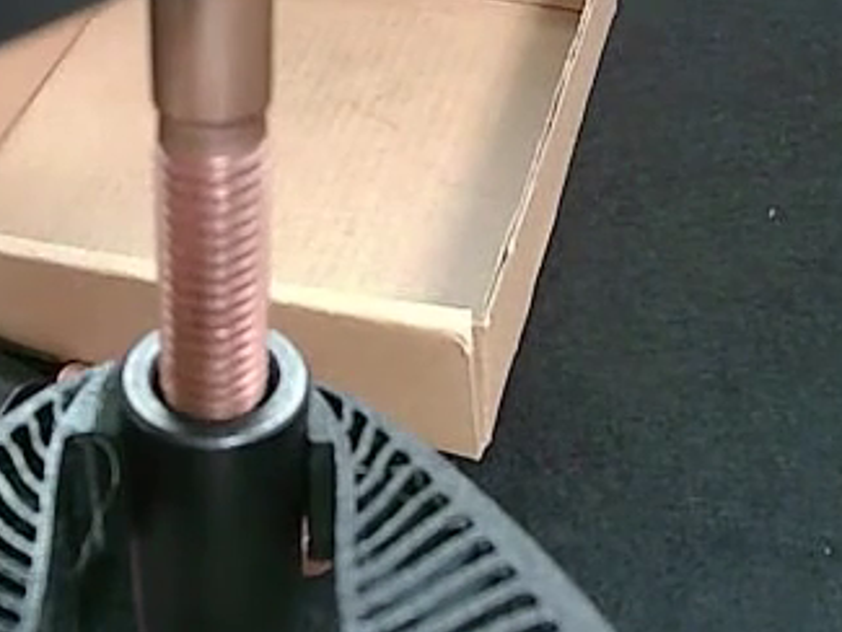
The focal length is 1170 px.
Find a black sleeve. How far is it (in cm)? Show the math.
Location: (208, 511)
Opposite edges: (128, 507), (307, 507)
Span in the image = 307 - 128 = 179 px
Real span ≈ 1.8 cm
Depth = focal length × real span / span in the image = 1170 × 1.8 / 179 = 11.8 cm
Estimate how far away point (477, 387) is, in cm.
21.6
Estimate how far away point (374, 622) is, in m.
0.09
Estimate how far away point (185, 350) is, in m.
0.11
